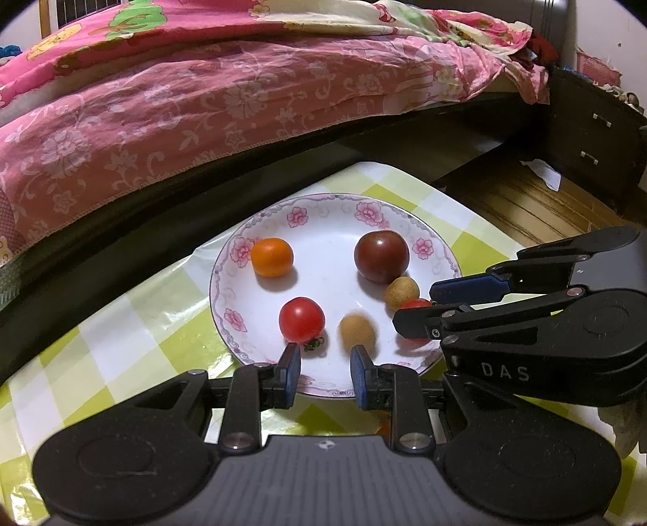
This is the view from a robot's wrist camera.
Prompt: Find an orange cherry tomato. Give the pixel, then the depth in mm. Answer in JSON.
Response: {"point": [272, 257], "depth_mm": 220}

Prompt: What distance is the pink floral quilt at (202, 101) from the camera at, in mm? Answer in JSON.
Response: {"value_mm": 201}

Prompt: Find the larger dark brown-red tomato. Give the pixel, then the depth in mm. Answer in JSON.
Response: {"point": [381, 256], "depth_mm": 210}

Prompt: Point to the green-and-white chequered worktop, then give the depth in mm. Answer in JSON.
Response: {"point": [121, 344], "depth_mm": 193}

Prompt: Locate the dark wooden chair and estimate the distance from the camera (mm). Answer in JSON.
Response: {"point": null, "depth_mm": null}

